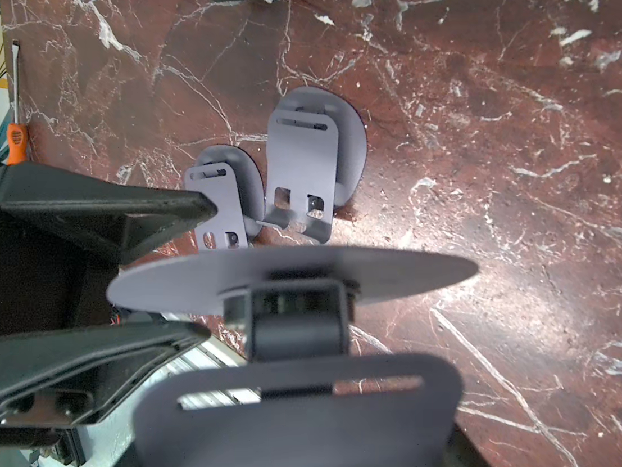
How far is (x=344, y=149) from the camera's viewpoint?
26.6cm

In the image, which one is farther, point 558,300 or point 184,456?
point 558,300

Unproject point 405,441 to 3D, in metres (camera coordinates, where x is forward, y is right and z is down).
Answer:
(0.072, 0.017, 0.034)

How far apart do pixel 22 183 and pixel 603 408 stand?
320 millimetres

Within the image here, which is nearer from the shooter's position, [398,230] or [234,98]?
[398,230]

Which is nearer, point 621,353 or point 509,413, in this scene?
point 621,353

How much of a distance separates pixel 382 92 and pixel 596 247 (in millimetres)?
146

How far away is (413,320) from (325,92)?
16.4 centimetres

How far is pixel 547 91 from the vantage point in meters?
0.201

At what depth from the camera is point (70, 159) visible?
0.456 metres

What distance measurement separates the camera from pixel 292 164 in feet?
0.896

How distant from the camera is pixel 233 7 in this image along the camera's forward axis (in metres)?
0.280

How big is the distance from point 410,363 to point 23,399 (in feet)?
0.454

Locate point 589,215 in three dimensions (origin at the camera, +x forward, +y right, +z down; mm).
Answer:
(209, 149, -10)

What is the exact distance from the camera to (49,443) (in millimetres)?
160

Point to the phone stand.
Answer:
(410, 272)

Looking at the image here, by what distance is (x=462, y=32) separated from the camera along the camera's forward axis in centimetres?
21.2

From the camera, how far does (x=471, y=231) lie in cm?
24.3
